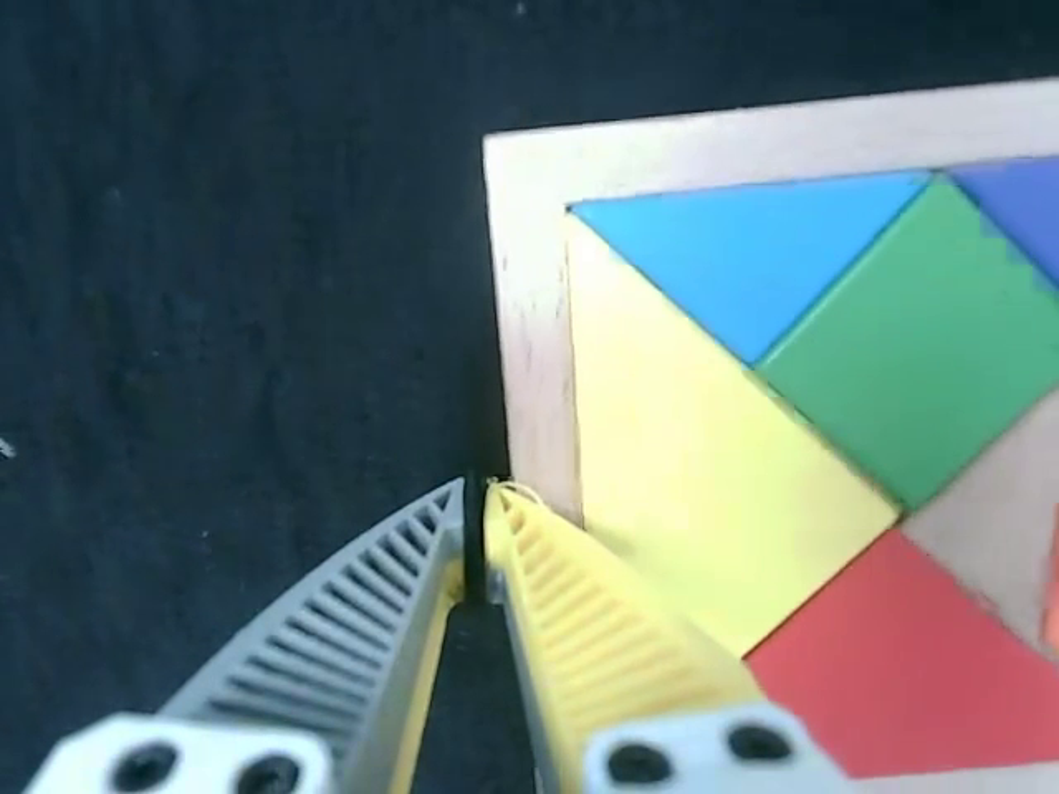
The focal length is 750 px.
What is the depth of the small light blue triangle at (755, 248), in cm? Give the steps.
Real span: about 2.4 cm
Edges: (749, 186), (766, 351)
Span in the image = sqrt((766 - 749)^2 + (351 - 186)^2) = 166 px
Distance = focal length * real span / span in the image = 750 * 2.4 / 166 = 10.8 cm
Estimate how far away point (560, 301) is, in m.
0.111
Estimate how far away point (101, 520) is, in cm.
12.7
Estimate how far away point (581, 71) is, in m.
0.106
